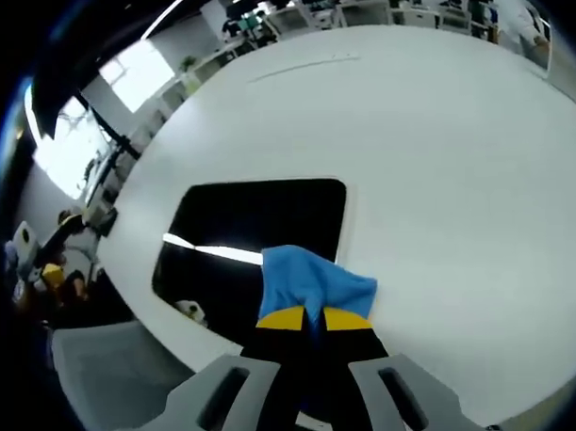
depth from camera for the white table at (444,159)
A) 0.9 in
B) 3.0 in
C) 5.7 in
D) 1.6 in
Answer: C
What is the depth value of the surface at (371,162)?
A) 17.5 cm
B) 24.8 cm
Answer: A
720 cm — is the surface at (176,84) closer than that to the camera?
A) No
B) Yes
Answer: B
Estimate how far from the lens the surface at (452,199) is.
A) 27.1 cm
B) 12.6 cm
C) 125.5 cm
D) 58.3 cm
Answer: B
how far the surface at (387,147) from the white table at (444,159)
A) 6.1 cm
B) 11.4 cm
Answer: A
